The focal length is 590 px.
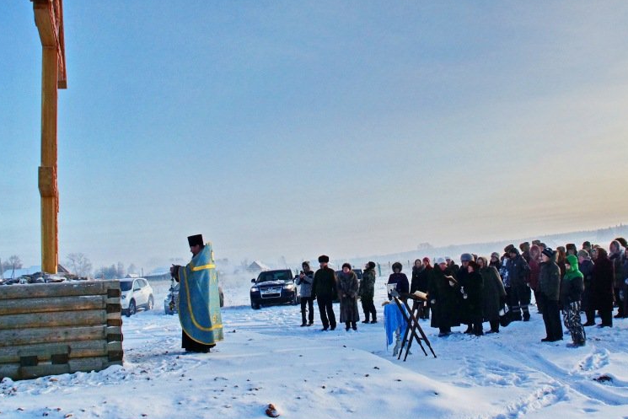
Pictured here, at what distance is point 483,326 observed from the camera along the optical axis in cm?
1360

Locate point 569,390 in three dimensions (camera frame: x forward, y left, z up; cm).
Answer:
(733, -321, -228)

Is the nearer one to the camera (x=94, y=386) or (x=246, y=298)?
(x=94, y=386)

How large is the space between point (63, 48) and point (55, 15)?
87 centimetres

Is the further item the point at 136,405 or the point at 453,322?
the point at 453,322

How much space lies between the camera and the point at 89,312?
8096 mm

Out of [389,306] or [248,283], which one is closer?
[389,306]

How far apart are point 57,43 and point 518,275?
10.6 meters

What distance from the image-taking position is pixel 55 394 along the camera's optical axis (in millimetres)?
7034

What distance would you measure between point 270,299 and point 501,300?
12.7 m

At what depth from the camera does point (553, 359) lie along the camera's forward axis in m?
9.17

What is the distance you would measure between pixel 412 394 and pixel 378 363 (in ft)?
4.34

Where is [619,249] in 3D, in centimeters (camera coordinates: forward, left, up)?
(1266, -670, -87)

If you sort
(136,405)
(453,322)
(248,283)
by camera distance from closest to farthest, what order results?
(136,405)
(453,322)
(248,283)

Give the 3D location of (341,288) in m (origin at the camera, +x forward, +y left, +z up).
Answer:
(14.01, -0.67, -1.88)

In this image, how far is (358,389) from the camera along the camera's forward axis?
713 centimetres

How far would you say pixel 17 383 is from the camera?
299 inches

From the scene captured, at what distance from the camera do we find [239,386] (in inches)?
282

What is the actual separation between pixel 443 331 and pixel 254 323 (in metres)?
6.12

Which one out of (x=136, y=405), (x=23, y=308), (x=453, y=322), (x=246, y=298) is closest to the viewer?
(x=136, y=405)

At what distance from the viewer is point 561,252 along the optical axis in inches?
507

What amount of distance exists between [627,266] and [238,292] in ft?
109

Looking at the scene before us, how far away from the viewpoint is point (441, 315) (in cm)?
1228
